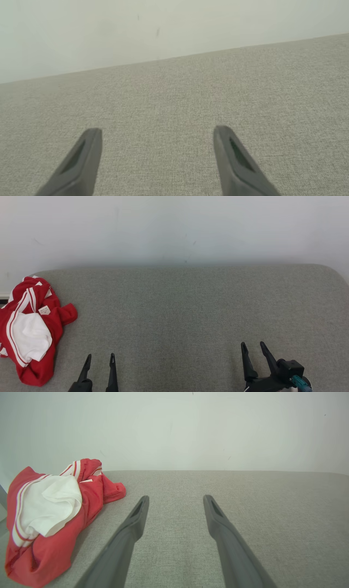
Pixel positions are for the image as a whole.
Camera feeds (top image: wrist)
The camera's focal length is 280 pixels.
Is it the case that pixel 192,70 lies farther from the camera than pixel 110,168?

yes

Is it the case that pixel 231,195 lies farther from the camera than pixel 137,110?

no

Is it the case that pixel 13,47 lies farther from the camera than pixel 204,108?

yes

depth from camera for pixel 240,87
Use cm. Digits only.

30.4

